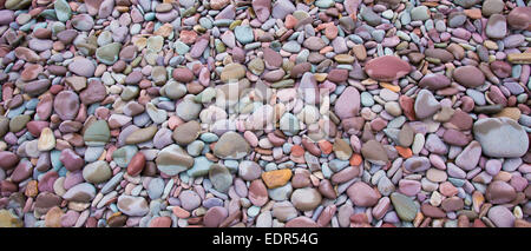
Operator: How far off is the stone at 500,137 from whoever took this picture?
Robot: Depth: 36.5 in.
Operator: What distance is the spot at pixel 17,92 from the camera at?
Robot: Maybe 42.2 in.
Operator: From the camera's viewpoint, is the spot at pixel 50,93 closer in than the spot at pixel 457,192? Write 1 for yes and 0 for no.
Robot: 0
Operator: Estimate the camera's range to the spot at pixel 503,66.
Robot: Around 39.8 in.
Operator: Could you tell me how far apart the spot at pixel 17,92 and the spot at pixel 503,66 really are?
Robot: Around 43.1 in, point to point.
